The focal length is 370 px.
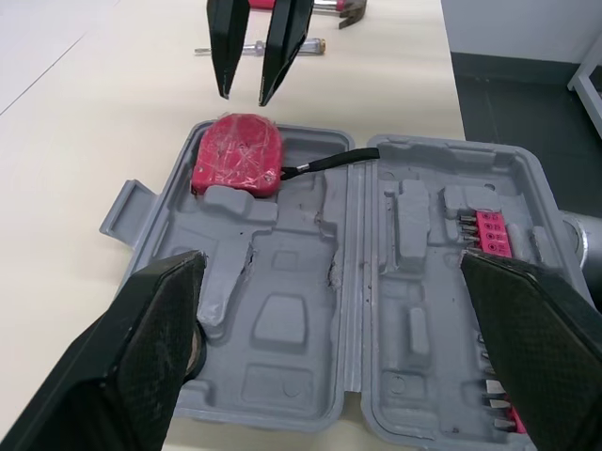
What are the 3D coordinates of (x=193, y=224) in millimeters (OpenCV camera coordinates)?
(-69, -3, 233)

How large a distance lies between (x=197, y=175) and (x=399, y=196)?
133mm

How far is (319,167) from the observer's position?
25.3 cm

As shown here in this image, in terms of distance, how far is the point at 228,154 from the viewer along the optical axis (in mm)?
250

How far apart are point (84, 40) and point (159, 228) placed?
0.33 meters

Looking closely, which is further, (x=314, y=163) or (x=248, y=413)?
(x=314, y=163)

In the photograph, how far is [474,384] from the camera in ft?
0.59

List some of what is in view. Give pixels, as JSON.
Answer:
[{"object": "hammer", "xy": [343, 10]}]

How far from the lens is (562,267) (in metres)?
0.21

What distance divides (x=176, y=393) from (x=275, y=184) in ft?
0.57

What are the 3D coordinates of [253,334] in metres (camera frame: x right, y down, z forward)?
(-0.026, 0.055, 0.192)

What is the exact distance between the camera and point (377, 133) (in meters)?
0.30

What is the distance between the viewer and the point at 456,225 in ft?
0.76

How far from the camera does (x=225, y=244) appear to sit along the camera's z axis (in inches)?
8.78

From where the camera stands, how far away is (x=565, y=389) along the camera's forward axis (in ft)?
0.21

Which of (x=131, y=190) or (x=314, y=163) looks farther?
(x=314, y=163)

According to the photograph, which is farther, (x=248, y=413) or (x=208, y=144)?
(x=208, y=144)

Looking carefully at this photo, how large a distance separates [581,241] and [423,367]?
19.4 centimetres
